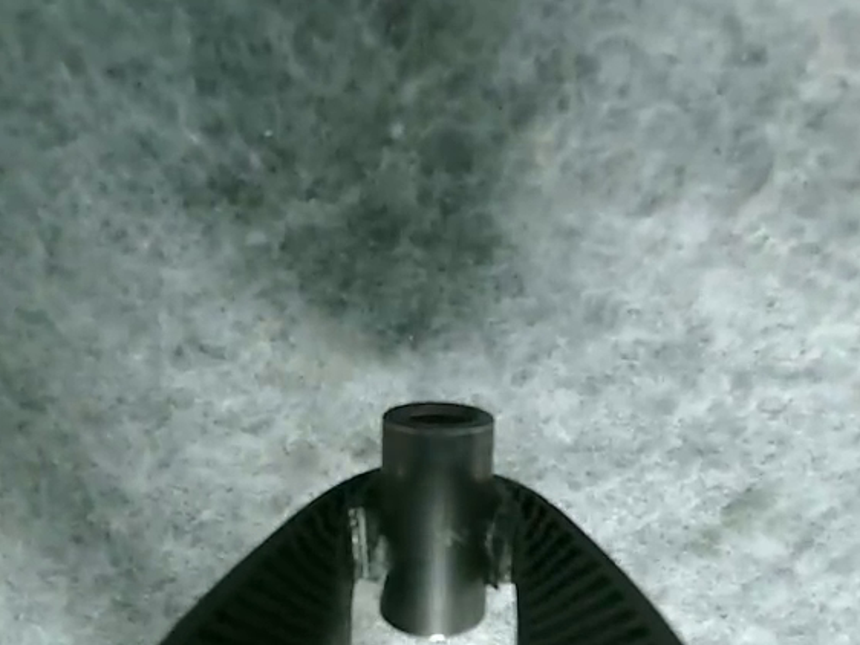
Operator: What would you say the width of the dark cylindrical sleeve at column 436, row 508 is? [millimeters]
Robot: 17 mm
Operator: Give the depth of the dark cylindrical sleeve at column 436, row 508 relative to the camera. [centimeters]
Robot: 10.8 cm
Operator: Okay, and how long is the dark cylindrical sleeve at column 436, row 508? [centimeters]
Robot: 3.7 cm
